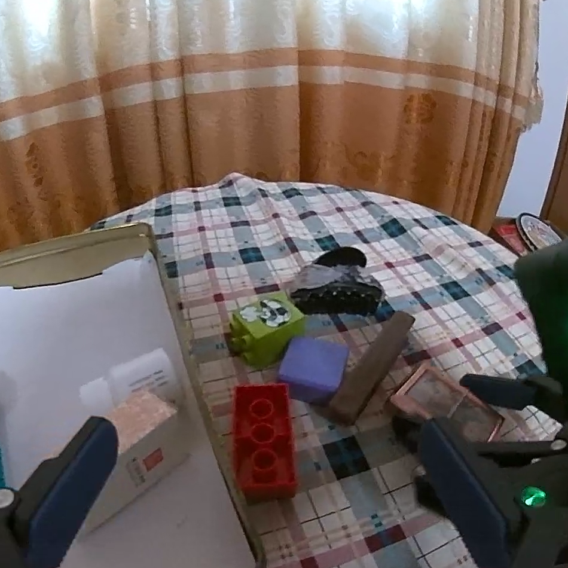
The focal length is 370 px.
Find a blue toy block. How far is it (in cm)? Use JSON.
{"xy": [312, 367], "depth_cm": 22.2}
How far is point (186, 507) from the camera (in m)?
0.162
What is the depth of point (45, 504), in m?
0.063
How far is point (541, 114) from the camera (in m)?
0.760
